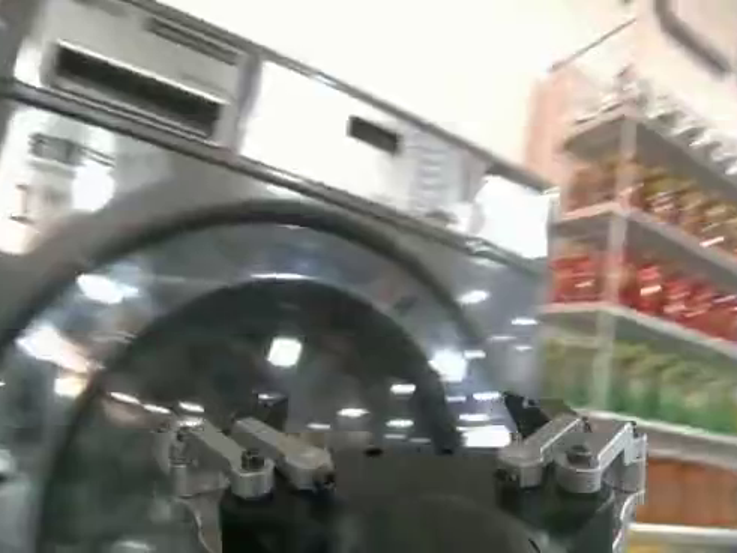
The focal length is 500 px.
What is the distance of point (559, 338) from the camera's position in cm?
171.0

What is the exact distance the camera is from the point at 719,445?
1.97 metres

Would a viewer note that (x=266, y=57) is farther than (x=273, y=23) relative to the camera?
No

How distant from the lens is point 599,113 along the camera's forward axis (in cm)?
178.2

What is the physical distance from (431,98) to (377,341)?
127.9 cm

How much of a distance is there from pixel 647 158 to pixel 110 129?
1.79m

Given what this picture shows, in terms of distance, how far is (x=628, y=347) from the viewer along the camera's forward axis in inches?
69.28

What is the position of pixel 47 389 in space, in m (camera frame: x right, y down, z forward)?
(-0.270, 0.095, 0.418)

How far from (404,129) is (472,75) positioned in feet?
4.28

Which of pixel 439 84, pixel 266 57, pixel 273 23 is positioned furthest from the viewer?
pixel 439 84

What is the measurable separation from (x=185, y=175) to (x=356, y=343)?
0.800 ft

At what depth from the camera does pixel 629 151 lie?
161.6 centimetres

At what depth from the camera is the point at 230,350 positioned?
1.618 ft

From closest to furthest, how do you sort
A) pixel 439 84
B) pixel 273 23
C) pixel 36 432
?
1. pixel 36 432
2. pixel 273 23
3. pixel 439 84

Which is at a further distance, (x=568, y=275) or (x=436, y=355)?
(x=568, y=275)

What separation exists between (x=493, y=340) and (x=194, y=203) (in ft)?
1.27

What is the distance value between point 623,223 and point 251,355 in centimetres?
149.3

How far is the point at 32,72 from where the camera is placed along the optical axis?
43.3 centimetres

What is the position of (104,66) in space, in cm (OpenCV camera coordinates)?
(-24.0, -19.0, 45.7)

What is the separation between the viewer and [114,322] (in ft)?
1.45

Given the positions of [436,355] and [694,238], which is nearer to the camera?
[436,355]

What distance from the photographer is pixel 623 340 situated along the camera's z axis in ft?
5.74

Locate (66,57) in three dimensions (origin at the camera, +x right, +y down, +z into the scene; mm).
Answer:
(-267, -193, 446)
